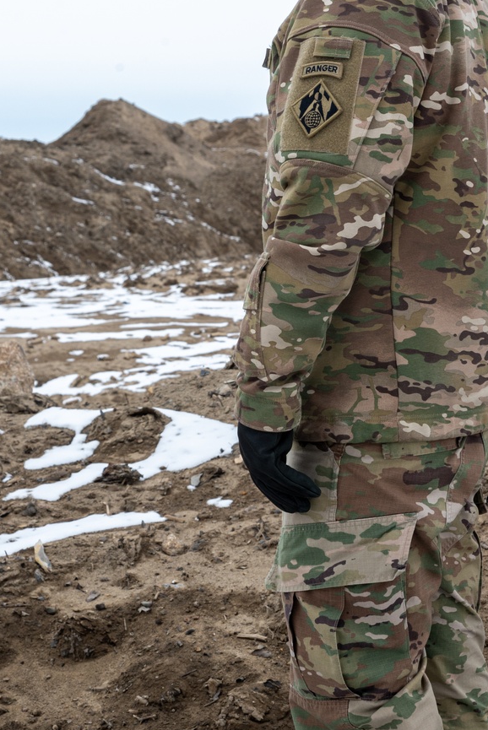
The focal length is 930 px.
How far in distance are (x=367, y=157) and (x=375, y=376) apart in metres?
0.38

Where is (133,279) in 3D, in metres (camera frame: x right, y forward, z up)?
(-1.72, 14.50, 1.33)

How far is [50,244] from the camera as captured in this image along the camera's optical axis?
18465 mm

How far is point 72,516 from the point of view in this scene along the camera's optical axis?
14.6ft

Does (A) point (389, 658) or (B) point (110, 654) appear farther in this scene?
(B) point (110, 654)

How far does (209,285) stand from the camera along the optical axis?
41.0ft

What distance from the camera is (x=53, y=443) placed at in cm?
562

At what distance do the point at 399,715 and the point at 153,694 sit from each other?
149 cm

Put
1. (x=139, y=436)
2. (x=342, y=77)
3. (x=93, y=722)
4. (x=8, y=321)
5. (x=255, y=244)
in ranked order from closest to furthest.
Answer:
1. (x=342, y=77)
2. (x=93, y=722)
3. (x=139, y=436)
4. (x=8, y=321)
5. (x=255, y=244)

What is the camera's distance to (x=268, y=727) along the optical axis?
2.74 m

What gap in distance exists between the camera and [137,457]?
5106 millimetres

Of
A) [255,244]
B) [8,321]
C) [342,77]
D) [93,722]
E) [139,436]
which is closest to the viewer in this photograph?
[342,77]

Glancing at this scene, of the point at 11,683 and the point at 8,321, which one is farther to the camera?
the point at 8,321

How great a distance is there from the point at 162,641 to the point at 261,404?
1.91 metres

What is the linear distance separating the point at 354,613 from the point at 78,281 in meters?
14.2

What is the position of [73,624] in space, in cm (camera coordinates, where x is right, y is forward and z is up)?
(-61, 332, -93)

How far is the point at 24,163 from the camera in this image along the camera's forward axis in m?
20.3

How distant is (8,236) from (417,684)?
17.2m

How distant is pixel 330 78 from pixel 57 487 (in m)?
3.72

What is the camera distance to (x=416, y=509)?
1619 millimetres

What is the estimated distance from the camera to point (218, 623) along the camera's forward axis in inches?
129

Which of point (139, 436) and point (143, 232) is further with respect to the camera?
point (143, 232)

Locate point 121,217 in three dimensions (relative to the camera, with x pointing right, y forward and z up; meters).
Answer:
(-2.70, 20.44, 3.25)
